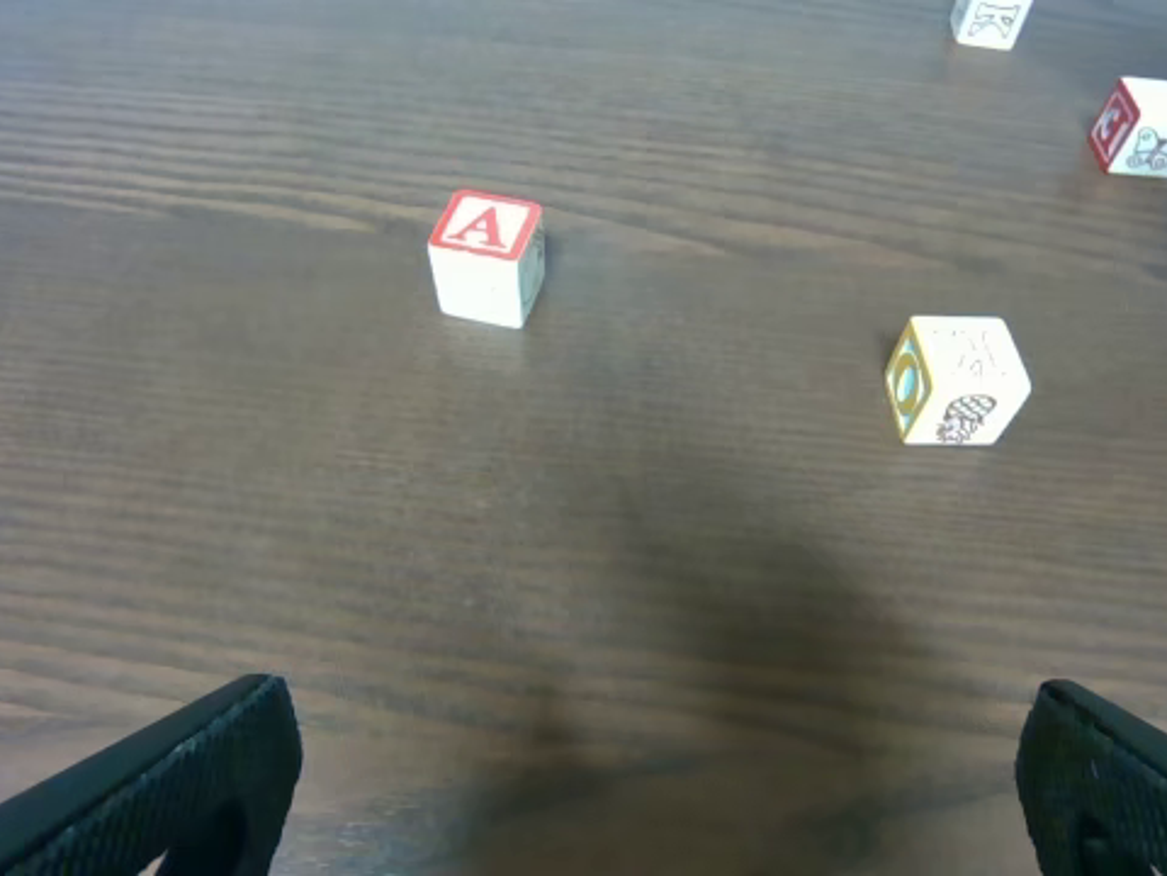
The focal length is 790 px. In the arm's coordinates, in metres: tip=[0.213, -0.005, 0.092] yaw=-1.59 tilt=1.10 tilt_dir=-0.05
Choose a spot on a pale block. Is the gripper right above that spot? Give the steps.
Pale block: at (487, 239)
Going straight down, the gripper lands at: (615, 860)
Gap right in the picture: about -0.048 m
Gap up in the picture: about 0.170 m
Picture right, in the arm's axes = (cos(yaw), sin(yaw)) = (cos(-1.59), sin(-1.59)) = (-0.019, -1.000)
Picture up, in the arm's axes = (-sin(yaw), cos(yaw)) = (1.000, -0.019)
Move = gap right * picture right + gap up * picture up = -0.048 * (-0.019, -1.000) + 0.170 * (1.000, -0.019) = (0.171, 0.045) m
Goal = tip + move = (0.213, -0.005) + (0.171, 0.045) = (0.384, 0.040) m
Distance to move = sqrt(0.171^2 + 0.045^2) = 0.177 m
Lined up (within 0.02 m)? 0.177 >= 0.02, so no
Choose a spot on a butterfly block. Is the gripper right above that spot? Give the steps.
Butterfly block: at (956, 380)
Going straight down, the gripper lands at: (615, 860)
Gap right in the picture: about 0.094 m
Gap up in the picture: about 0.122 m
Picture right, in the arm's axes = (cos(yaw), sin(yaw)) = (cos(-1.59), sin(-1.59)) = (-0.019, -1.000)
Picture up, in the arm's axes = (-sin(yaw), cos(yaw)) = (1.000, -0.019)
Move = gap right * picture right + gap up * picture up = 0.094 * (-0.019, -1.000) + 0.122 * (1.000, -0.019) = (0.120, -0.096) m
Goal = tip + move = (0.213, -0.005) + (0.120, -0.096) = (0.333, -0.101) m
Distance to move = sqrt(0.120^2 + (-0.096)^2) = 0.154 m
Lined up (within 0.02 m)? 0.154 >= 0.02, so no
